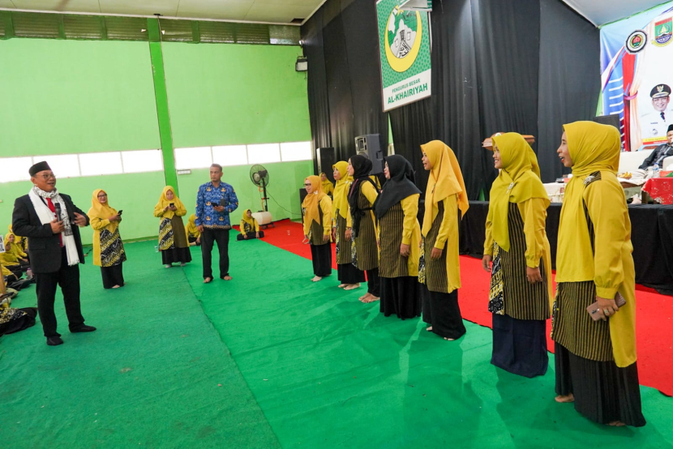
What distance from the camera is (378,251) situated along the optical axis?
3617 millimetres

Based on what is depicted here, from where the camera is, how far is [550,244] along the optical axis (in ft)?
14.4

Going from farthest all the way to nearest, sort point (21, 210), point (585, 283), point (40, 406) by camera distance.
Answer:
1. point (21, 210)
2. point (40, 406)
3. point (585, 283)

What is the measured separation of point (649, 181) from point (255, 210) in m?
8.25

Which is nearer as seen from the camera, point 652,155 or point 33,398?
point 33,398

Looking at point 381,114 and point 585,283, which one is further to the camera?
point 381,114

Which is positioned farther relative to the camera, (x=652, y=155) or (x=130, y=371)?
(x=652, y=155)

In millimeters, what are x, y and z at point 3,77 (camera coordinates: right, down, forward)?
(-6434, -2845, 8219)

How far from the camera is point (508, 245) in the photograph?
87.7 inches

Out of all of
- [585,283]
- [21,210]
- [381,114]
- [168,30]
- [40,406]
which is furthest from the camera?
[168,30]

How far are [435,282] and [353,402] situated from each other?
0.97 meters

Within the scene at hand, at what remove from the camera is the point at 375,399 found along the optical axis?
2.22 m

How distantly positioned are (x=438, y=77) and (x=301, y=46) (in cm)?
574

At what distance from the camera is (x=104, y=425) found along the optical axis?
2.18 m

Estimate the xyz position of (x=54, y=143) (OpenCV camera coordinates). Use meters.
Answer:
(-5.74, -1.64, 8.66)

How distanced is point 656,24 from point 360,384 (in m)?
6.77

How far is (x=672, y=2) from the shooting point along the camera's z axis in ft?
19.0

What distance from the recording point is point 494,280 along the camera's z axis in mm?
2365

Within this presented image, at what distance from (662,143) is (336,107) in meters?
5.95

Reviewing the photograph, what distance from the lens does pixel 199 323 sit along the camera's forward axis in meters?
3.62

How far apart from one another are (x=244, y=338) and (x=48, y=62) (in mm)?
8428

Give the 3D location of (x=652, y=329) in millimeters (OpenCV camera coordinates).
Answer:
(2069, 688, 2785)

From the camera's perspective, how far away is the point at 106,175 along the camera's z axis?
9.12 metres
